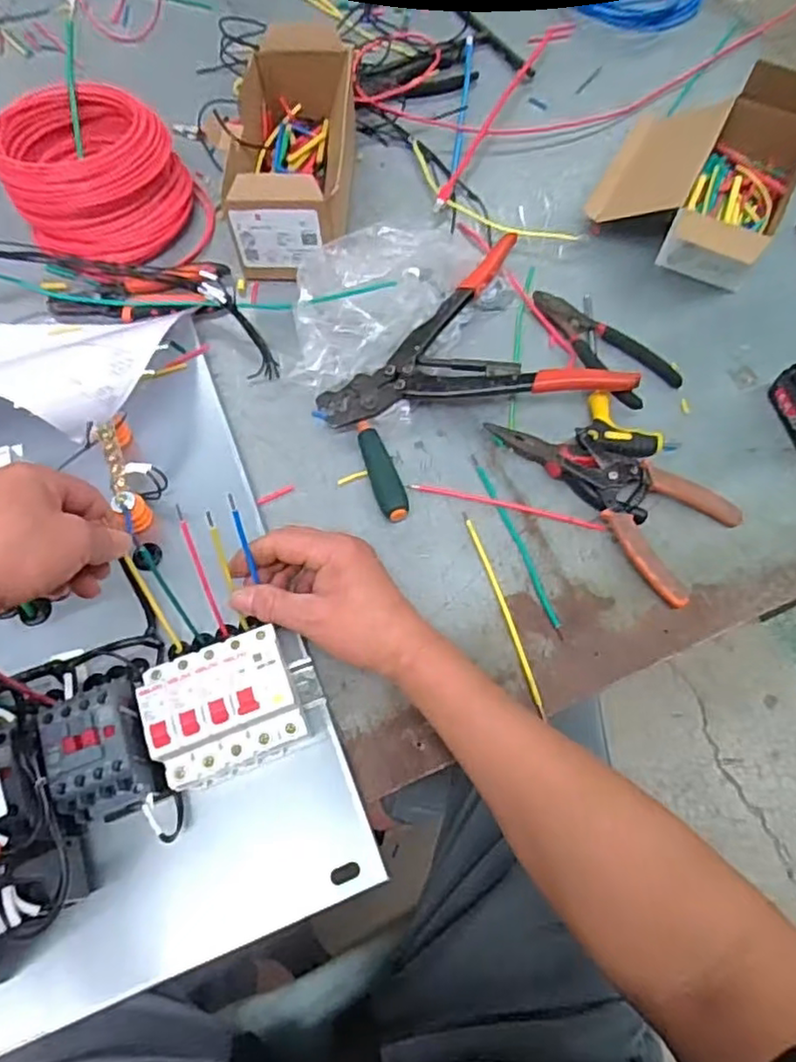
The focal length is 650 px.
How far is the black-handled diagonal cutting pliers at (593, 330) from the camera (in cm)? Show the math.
Edges: (533, 292), (675, 389)
Physical size across the line of sight ≈ 16.2 cm
Size in the image = √((675 - 533)² + (389 - 292)²) = 172 px
Distance = focal length × physical size / size in the image = 650 × 16.2 / 172 = 61.2 cm
